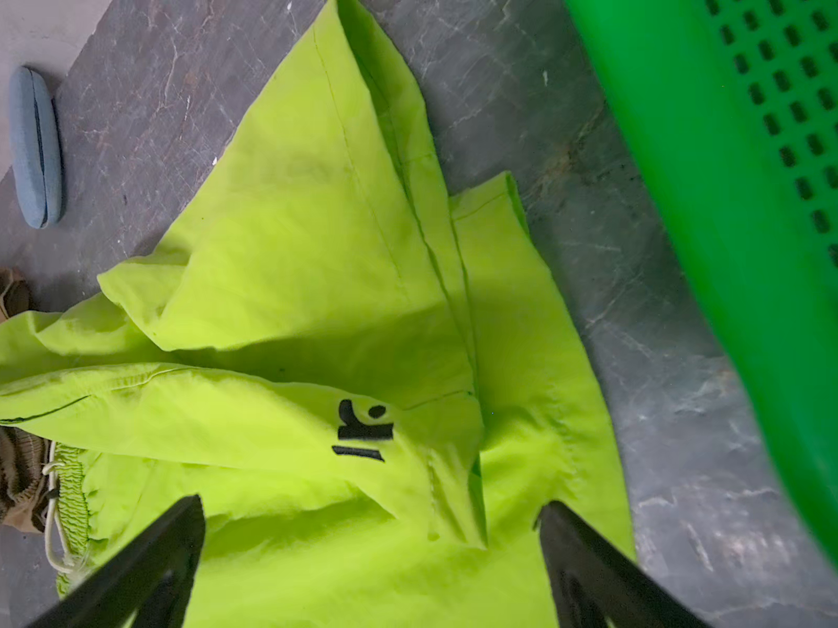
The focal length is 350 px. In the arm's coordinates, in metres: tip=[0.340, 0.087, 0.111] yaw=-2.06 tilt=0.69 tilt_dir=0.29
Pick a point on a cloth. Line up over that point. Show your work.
Cloth: at (329, 367)
Where the gripper would land: (438, 445)
Gap right in the image: about -0.071 m
Gap up in the image: about 0.022 m
Image right, in the arm's axes = (cos(yaw), sin(yaw)) = (cos(-2.06), sin(-2.06)) = (-0.470, -0.883)
Image up, in the arm's axes = (-sin(yaw), cos(yaw)) = (0.883, -0.470)
Move = gap right * image right + gap up * image up = -0.071 * (-0.470, -0.883) + 0.022 * (0.883, -0.470) = (0.053, 0.052) m
Goal = tip + move = (0.340, 0.087) + (0.053, 0.052) = (0.393, 0.139) m
Length of the move = sqrt(0.053^2 + 0.052^2) = 0.074 m
Lined up before the move (within 0.02 m)? 0.074 >= 0.02, so no
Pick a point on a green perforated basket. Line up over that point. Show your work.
Green perforated basket: at (751, 90)
Where the gripper would land: (438, 445)
Gap right in the image: about 0.105 m
Gap up in the image: about 0.125 m
Image right, in the arm's axes = (cos(yaw), sin(yaw)) = (cos(-2.06), sin(-2.06)) = (-0.470, -0.883)
Image up, in the arm's axes = (-sin(yaw), cos(yaw)) = (0.883, -0.470)
Move = gap right * image right + gap up * image up = 0.105 * (-0.470, -0.883) + 0.125 * (0.883, -0.470) = (0.061, -0.151) m
Goal = tip + move = (0.340, 0.087) + (0.061, -0.151) = (0.401, -0.064) m
Length of the move = sqrt(0.061^2 + (-0.151)^2) = 0.163 m
Lined up before the move (within 0.02 m)? 0.163 >= 0.02, so no
